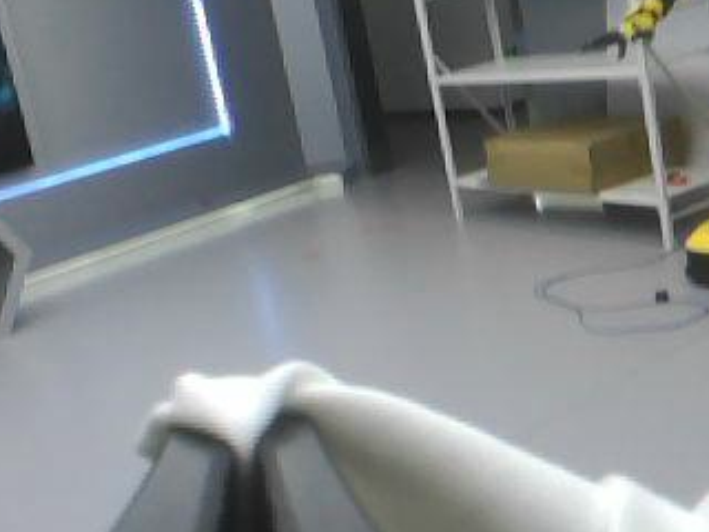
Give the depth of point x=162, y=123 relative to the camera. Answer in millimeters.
~4938 millimeters.
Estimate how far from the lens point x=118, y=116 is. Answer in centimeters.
~479 centimeters.
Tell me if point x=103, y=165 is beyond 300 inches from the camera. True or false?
False.
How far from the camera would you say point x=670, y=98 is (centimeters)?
~415 centimeters.
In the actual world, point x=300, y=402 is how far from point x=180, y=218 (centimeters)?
~500 centimeters.
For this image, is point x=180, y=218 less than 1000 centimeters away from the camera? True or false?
True.
